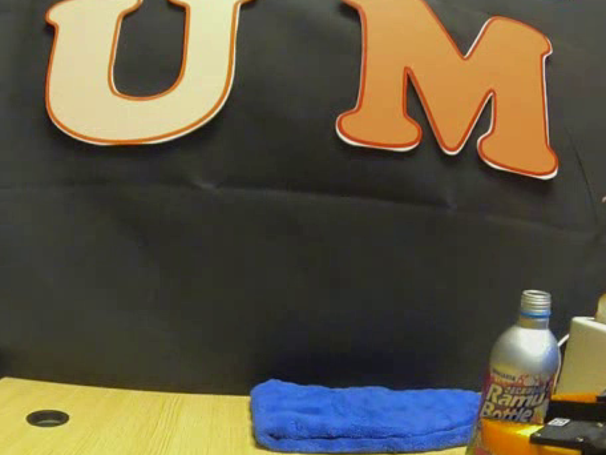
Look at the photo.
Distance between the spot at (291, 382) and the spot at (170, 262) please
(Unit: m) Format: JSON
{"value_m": 0.274}
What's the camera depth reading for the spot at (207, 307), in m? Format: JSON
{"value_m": 0.585}
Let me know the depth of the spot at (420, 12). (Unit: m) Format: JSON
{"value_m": 0.584}
